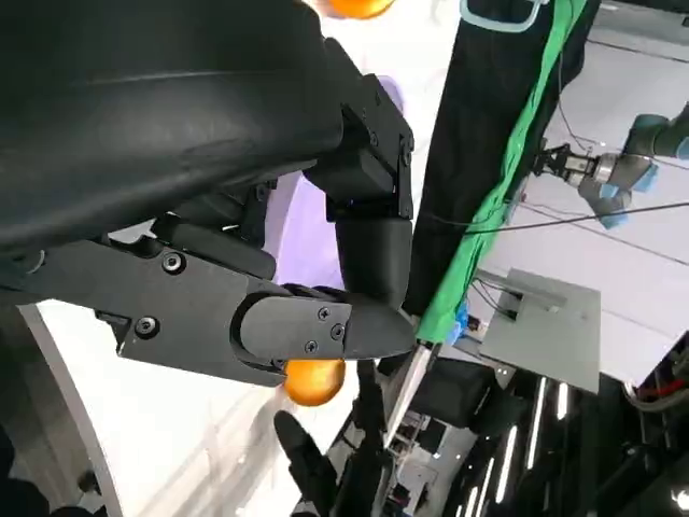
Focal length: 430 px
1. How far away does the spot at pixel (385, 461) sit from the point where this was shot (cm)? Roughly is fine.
37 centimeters.
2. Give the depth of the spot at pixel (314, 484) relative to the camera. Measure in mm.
369 millimeters.
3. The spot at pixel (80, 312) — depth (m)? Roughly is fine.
0.17 meters.
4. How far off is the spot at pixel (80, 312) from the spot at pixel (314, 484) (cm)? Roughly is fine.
27 centimeters.
